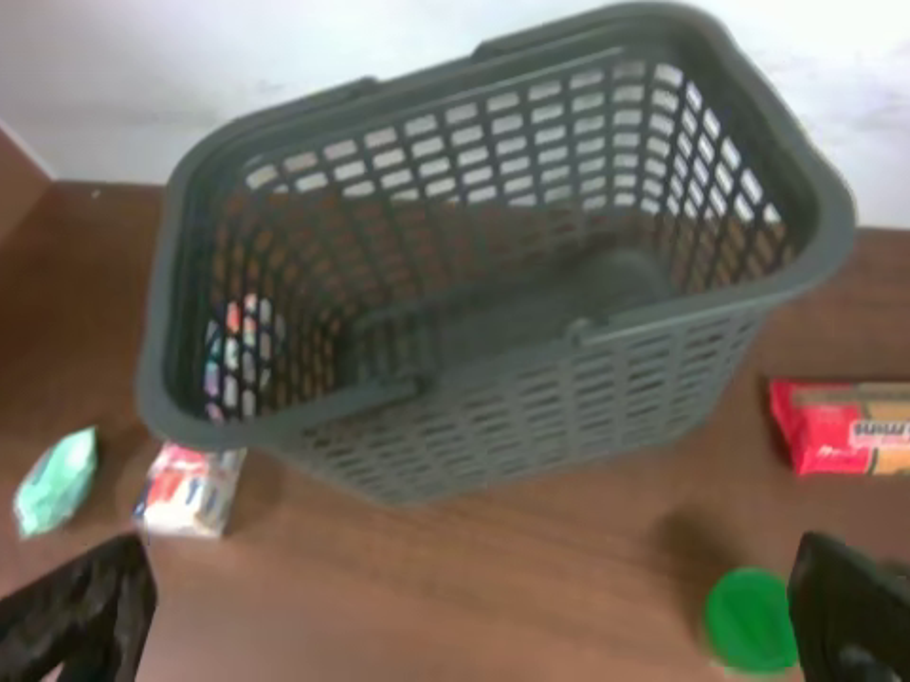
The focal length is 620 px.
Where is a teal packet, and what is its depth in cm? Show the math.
Pixel: (54, 489)
Opposite edges: (35, 464), (80, 501)
Size in the image = √((80 - 35)² + (501 - 464)²) = 58 px
Physical size ≈ 6.3 cm
Distance = focal length · physical size / size in the image = 620 · 6.3 / 58 = 67.3 cm
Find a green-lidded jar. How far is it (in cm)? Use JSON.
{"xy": [749, 628], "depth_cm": 41.0}
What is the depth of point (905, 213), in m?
0.639
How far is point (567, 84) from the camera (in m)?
0.519
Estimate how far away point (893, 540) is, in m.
0.496
